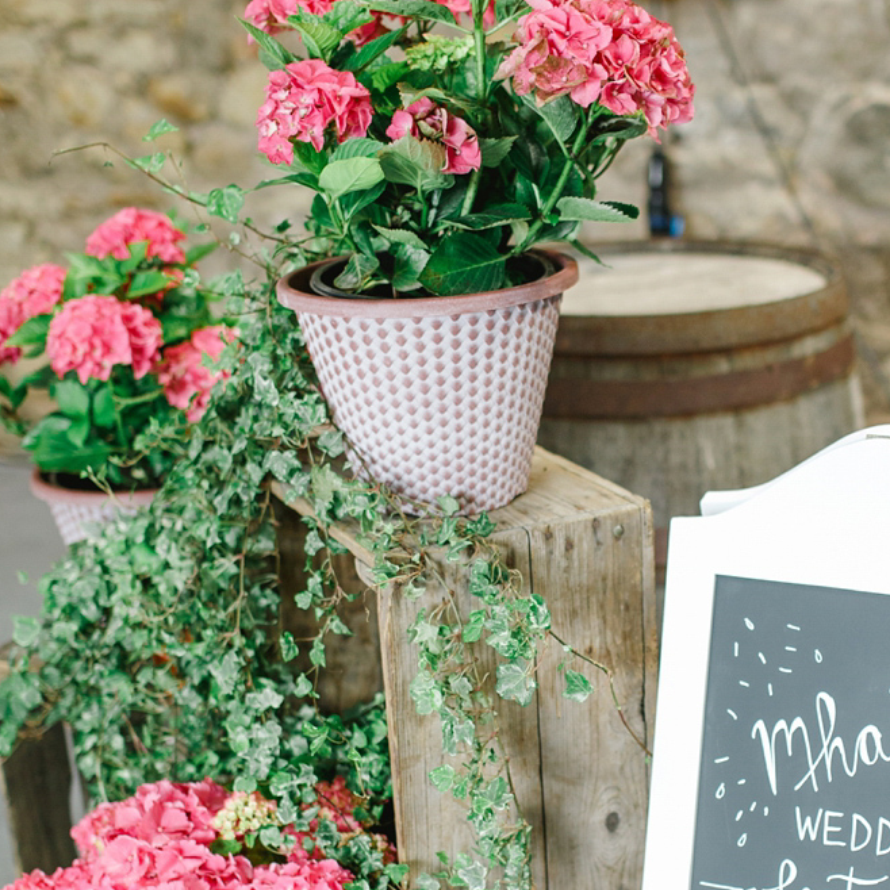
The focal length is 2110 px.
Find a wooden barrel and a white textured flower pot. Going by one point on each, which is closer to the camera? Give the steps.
Wooden barrel: pixel (699, 369), depth ≈ 211.3 cm
White textured flower pot: pixel (438, 379), depth ≈ 164.4 cm
Compare the depths: 164.4 < 211.3
Closer to the camera: white textured flower pot
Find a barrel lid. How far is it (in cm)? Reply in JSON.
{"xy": [697, 299], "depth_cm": 224.4}
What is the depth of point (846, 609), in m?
1.62
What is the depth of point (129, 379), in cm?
200.2
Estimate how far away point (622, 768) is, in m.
1.81
